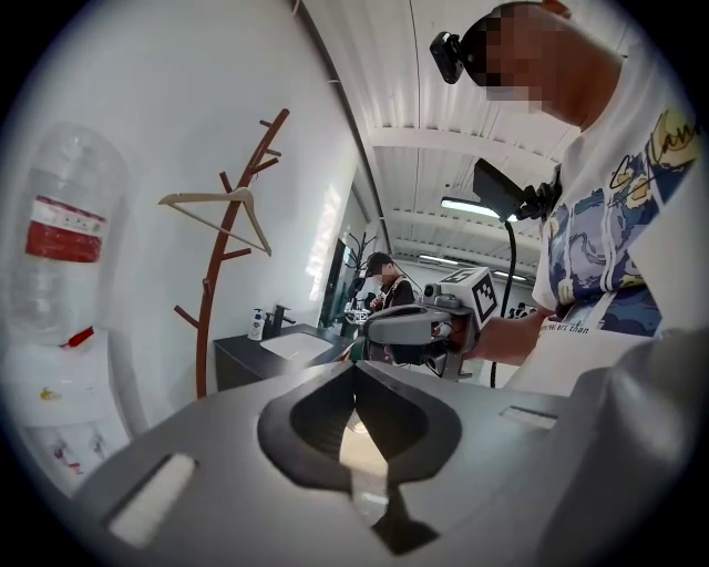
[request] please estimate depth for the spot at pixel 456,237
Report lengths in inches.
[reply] The depth is 135.2 in.
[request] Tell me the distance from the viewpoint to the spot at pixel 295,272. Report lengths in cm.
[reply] Approximately 114.9 cm.
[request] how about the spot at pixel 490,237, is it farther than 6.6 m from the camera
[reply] Nope
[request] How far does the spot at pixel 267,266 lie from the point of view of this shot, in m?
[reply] 0.889 m.
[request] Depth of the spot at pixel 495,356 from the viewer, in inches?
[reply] 8.0 in, roughly.
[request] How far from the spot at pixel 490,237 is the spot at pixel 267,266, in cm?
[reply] About 381.8 cm, straight-line.
